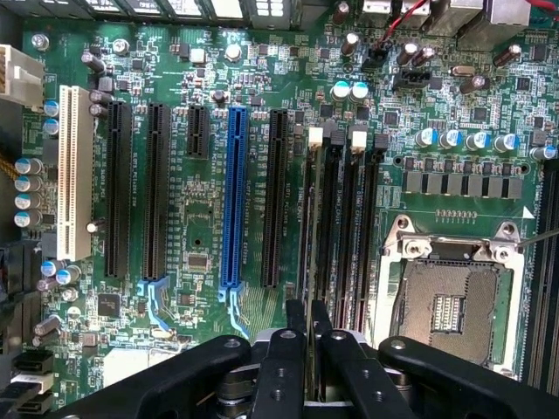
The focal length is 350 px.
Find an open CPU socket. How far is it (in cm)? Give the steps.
Location: (450, 301)
Opposite edges: (376, 286), (519, 299)
Span in the image = sqrt((519 - 376)^2 + (299 - 286)^2) = 144 px
True span ≈ 7.7 cm
Distance from the camera = focal length * true span / span in the image = 350 * 7.7 / 144 = 18.7 cm
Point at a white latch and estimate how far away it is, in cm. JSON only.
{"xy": [315, 134], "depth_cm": 16.0}
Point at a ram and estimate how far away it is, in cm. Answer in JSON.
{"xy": [314, 229], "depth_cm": 17.9}
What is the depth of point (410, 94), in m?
0.177
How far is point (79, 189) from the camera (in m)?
0.170
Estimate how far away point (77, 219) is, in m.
0.170
